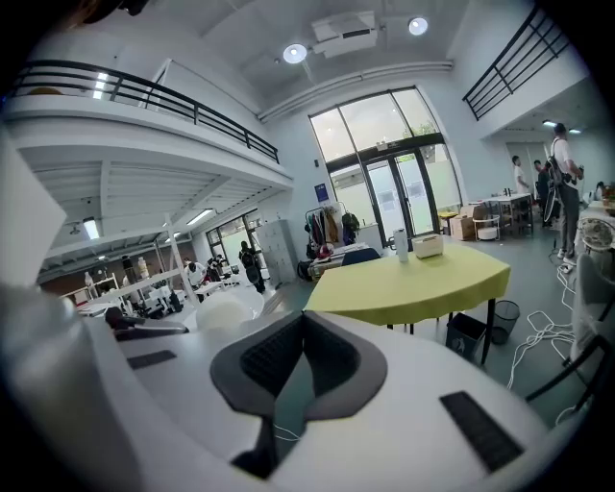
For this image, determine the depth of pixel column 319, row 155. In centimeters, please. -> 361
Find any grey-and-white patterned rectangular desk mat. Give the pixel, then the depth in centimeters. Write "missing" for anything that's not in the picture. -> missing
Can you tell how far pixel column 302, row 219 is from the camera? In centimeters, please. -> 410
